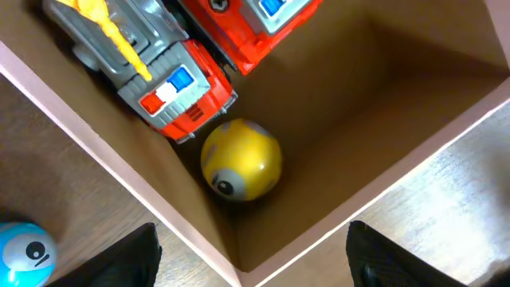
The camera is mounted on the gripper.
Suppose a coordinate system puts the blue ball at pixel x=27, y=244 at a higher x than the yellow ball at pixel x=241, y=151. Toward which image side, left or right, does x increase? Left
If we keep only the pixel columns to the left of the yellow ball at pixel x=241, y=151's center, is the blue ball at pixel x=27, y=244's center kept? Yes
